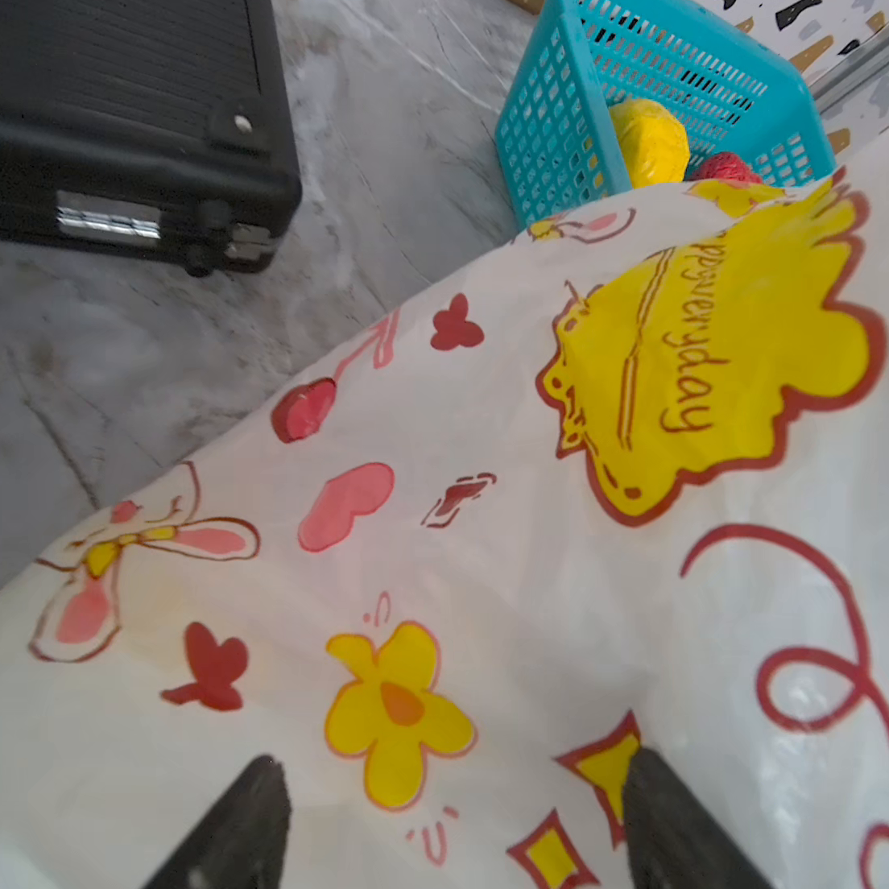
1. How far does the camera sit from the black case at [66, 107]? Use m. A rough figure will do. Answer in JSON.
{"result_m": 0.18}
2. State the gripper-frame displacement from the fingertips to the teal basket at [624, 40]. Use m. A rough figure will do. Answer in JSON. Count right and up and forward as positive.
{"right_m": 0.11, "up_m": 0.17, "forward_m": 0.39}
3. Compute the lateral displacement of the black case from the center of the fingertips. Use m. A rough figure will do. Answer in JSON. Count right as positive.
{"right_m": -0.13}
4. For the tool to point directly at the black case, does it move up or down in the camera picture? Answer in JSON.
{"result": "up"}
